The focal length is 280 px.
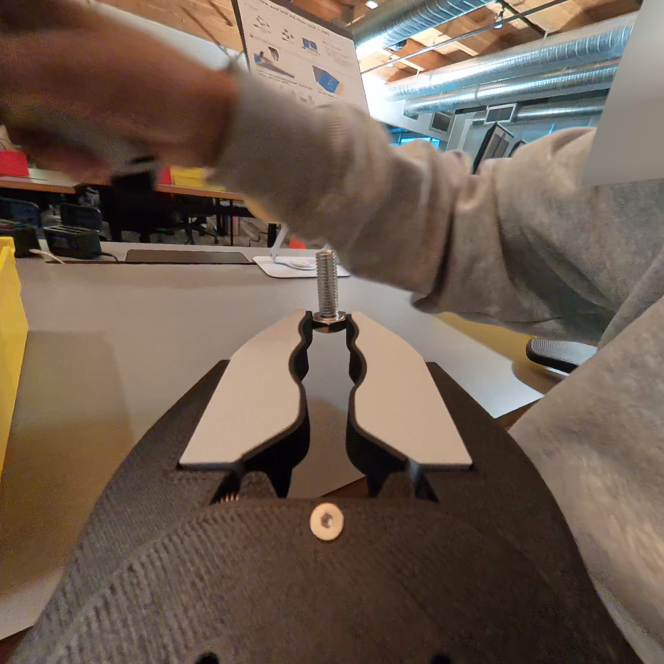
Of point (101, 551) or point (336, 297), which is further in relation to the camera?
point (336, 297)

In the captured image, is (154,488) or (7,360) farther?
(7,360)

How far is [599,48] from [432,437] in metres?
5.888

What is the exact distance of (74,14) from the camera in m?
0.110

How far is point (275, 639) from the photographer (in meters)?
0.038

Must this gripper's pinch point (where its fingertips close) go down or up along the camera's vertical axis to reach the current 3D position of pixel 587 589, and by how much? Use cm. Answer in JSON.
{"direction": "down", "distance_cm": 5.1}

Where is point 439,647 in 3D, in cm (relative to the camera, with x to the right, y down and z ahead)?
(1.5, 4.2, 3.8)

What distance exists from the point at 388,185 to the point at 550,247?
152mm

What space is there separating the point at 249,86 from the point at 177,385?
0.259 m

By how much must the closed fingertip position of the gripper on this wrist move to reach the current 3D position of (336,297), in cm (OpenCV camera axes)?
(0.4, -0.7, -1.2)

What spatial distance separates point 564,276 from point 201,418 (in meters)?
0.301

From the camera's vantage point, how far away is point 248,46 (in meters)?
0.520

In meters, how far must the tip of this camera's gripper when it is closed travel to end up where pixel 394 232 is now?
0.132

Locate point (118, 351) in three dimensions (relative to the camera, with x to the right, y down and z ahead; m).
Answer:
(-0.245, 0.023, 0.320)

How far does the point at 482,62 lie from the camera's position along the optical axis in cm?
446.3

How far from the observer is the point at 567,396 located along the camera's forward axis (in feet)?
0.595

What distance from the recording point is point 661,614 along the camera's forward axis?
0.116m

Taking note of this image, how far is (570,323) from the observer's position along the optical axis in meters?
0.280

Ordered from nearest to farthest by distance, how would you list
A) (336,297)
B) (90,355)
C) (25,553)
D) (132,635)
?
(132,635), (336,297), (25,553), (90,355)

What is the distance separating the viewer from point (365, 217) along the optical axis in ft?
0.718

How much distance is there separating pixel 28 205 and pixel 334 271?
0.712 metres

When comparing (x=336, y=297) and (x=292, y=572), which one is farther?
(x=336, y=297)

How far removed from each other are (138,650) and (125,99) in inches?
7.48

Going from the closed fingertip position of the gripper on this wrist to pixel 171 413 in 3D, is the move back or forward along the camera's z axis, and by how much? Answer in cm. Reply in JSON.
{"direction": "back", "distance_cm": 6.9}

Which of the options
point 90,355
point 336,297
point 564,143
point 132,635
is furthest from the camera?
point 90,355

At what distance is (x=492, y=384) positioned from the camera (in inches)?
14.83

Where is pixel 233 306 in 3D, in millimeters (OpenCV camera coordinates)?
(-166, -42, 468)
